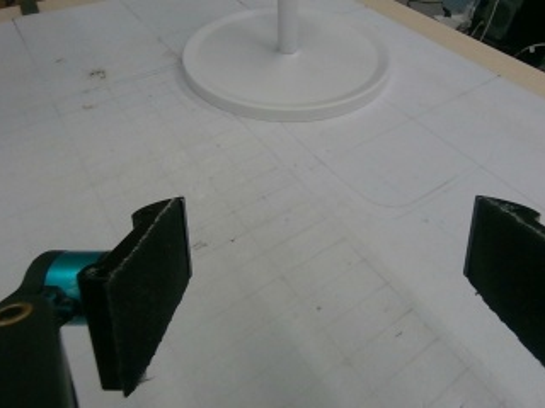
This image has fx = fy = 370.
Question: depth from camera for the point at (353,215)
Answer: 0.245 m

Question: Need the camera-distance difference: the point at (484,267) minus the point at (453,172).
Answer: -0.177 m

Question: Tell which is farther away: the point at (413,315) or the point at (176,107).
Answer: the point at (176,107)

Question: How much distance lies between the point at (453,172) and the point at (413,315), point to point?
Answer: 0.126 m

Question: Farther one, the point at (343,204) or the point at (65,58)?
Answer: the point at (65,58)

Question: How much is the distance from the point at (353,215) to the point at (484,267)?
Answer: 0.152 m

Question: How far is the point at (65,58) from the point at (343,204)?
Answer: 0.329 m

